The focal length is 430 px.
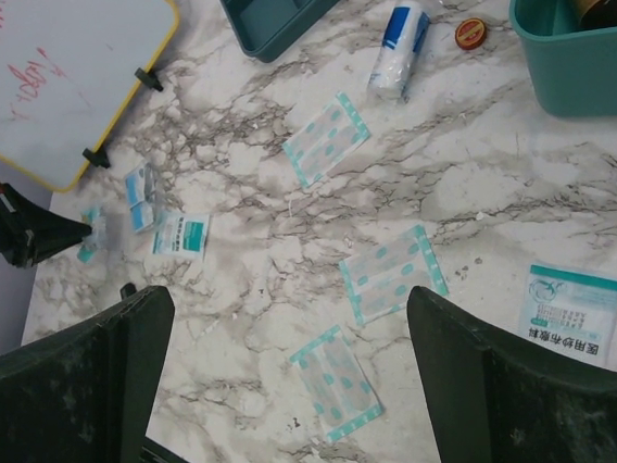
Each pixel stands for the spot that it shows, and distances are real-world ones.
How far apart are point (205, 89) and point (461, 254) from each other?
398 millimetres

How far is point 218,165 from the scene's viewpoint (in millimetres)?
531

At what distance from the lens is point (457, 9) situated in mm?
392

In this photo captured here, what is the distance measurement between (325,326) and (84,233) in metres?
0.380

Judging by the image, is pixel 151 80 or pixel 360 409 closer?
pixel 360 409

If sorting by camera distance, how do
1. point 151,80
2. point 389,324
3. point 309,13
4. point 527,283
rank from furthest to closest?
point 151,80 → point 309,13 → point 389,324 → point 527,283

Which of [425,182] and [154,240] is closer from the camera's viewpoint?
[425,182]

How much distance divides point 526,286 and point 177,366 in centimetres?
39.8

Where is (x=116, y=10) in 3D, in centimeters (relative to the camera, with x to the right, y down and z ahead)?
(-25.8, -29.7, 56.9)

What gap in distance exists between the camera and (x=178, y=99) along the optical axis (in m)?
0.598

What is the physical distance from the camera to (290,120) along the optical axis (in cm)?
47.9

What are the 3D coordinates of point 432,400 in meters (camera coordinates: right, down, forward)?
(0.035, 0.048, 0.119)

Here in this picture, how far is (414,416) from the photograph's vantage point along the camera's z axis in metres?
0.353

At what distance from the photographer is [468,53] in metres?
0.380

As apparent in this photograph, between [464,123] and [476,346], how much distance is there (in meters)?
0.323

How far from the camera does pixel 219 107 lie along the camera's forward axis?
21.55 inches

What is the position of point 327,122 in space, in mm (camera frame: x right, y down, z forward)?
(20, -115, 450)

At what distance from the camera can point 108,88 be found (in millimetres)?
613

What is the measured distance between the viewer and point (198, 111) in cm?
56.9

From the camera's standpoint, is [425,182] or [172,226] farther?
[172,226]

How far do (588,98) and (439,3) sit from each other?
18.4 centimetres

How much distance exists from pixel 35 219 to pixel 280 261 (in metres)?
0.342

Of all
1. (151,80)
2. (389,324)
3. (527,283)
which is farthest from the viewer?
(151,80)
